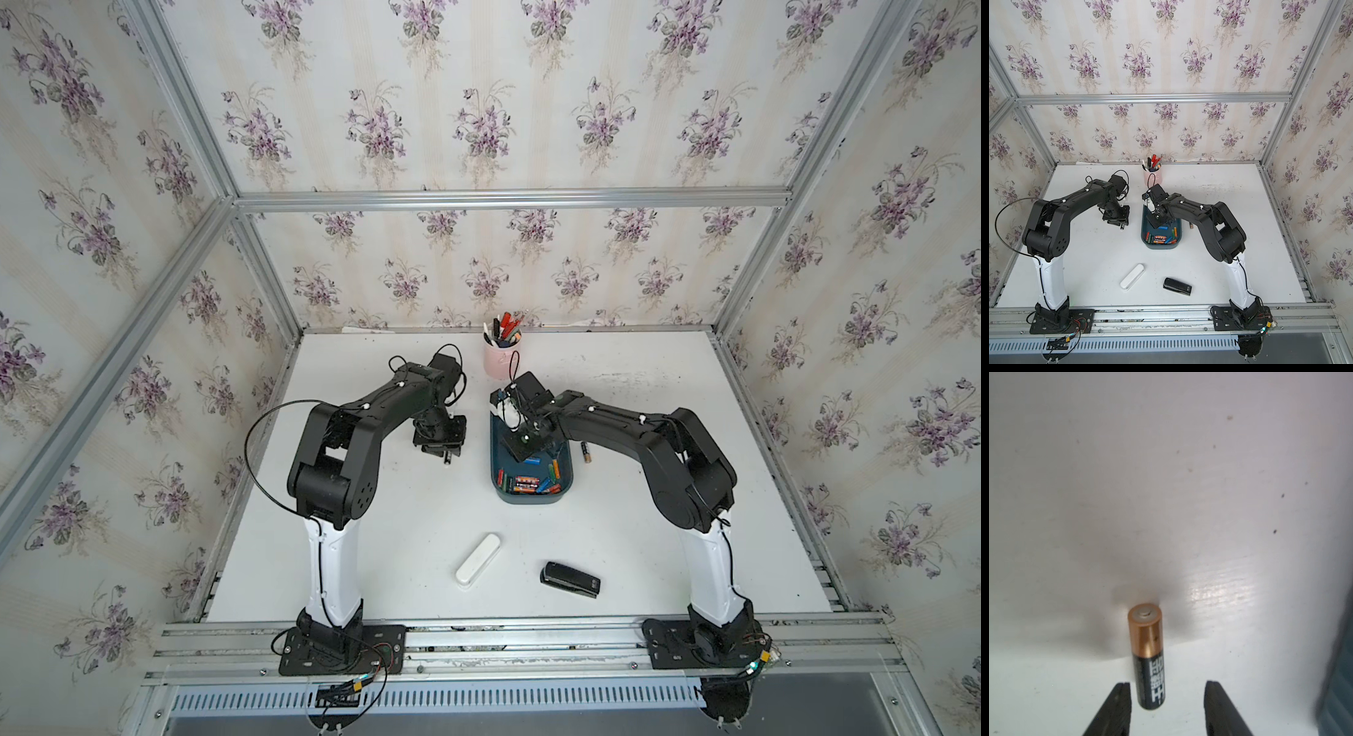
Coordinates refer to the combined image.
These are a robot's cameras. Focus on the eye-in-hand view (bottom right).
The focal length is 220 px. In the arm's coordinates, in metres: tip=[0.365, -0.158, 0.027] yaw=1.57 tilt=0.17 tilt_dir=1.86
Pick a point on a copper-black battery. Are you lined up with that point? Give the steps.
Copper-black battery: at (1147, 646)
Where the gripper would land: (1168, 678)
Gap right in the picture ≈ -0.009 m
Gap up in the picture ≈ 0.022 m
Picture right, in the arm's axes = (cos(yaw), sin(yaw)) = (cos(1.57), sin(1.57)) = (0.001, 1.000)
Picture up, in the arm's axes = (-sin(yaw), cos(yaw)) = (-1.000, 0.001)
Move = gap right · picture right + gap up · picture up = -0.009 · (0.001, 1.000) + 0.022 · (-1.000, 0.001) = (-0.022, -0.009) m
Goal = tip + move = (0.365, -0.158) + (-0.022, -0.009) = (0.343, -0.167) m
Distance to move = √((-0.022)² + (-0.009)²) = 0.024 m
Lined up (within 0.02 m)? 0.024 ≥ 0.02, so no
